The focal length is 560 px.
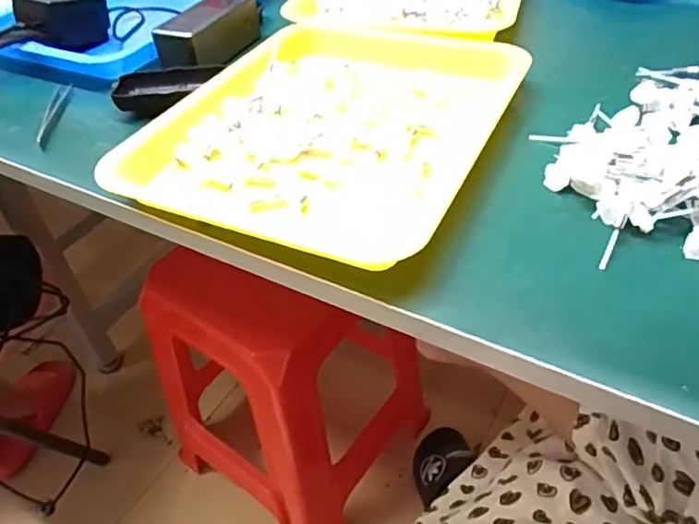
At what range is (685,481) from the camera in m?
0.41

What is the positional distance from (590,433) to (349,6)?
1.691ft

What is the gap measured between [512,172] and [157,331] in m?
0.56

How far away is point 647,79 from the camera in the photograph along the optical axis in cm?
51.0

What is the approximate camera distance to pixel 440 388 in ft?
3.62

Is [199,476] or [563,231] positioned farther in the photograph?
[199,476]

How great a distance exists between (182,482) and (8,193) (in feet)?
1.94

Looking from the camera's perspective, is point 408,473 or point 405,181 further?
point 408,473

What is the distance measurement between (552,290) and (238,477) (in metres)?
0.73

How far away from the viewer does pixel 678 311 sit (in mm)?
327

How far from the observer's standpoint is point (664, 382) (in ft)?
0.96

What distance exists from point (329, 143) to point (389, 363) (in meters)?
0.54

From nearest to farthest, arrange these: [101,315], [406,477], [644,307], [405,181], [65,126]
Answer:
[644,307], [405,181], [65,126], [406,477], [101,315]

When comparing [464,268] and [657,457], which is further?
[657,457]

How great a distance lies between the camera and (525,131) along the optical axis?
478mm

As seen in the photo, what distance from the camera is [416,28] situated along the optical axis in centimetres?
60.8

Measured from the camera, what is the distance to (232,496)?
100.5cm

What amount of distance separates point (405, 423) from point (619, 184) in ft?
2.30

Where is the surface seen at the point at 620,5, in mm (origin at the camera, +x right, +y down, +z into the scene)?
(318, -302, 658)

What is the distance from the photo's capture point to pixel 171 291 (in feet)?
2.46

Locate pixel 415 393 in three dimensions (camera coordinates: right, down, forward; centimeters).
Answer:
(11.9, 23.5, 100.1)

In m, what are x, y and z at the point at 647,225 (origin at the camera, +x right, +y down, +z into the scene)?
(0.197, -0.024, 0.371)

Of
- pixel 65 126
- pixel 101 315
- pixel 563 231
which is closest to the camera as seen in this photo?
pixel 563 231
